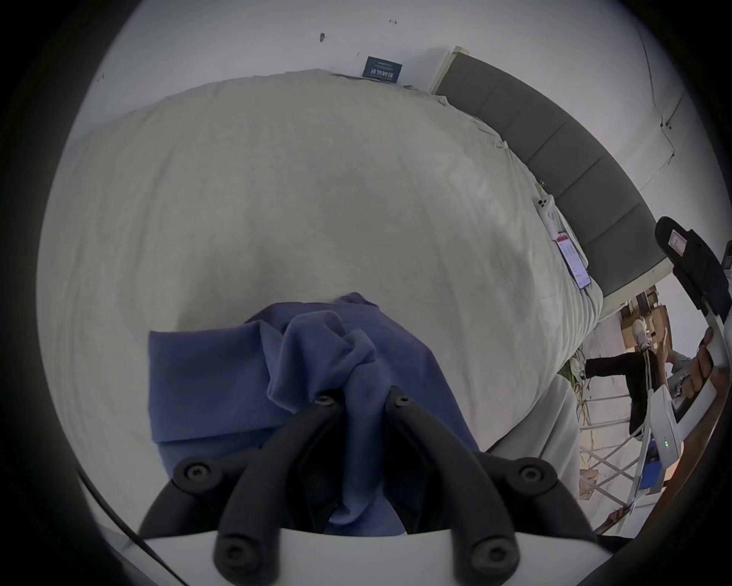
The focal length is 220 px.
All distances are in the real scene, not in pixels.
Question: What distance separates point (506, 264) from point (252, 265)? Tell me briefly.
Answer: As the crow flies, point (506, 264) to point (252, 265) is 0.349 m.

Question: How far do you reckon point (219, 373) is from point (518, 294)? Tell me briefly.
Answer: The 3D distance between point (219, 373) and point (518, 294) comes to 0.375 m.

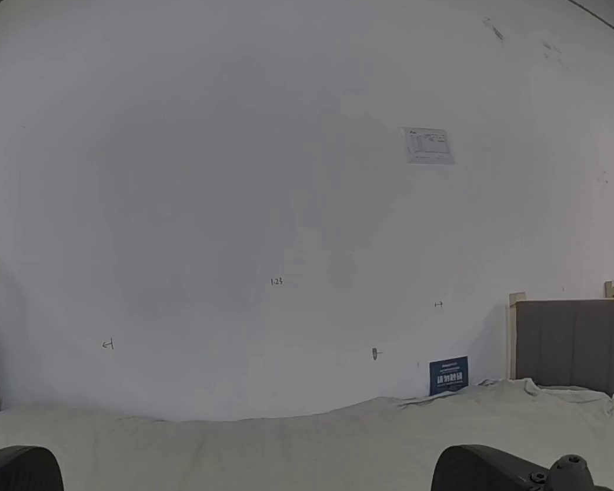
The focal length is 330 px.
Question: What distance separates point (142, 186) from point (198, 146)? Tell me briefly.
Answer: As the crow flies, point (142, 186) to point (198, 146) is 0.263 m.

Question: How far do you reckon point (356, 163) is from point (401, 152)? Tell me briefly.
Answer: The 3D distance between point (356, 163) and point (401, 152) comes to 0.207 m.

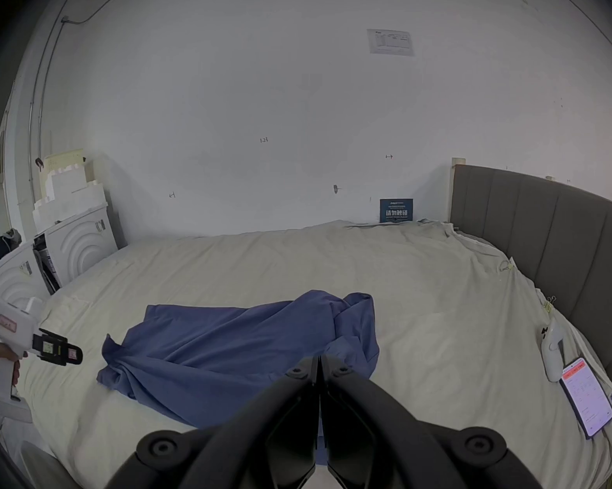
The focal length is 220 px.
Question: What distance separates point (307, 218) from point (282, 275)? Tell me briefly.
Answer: As the crow flies, point (307, 218) to point (282, 275) is 0.569 m.

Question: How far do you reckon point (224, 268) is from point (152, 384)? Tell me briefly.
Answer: The 3D distance between point (224, 268) and point (152, 384) comes to 0.471 m.

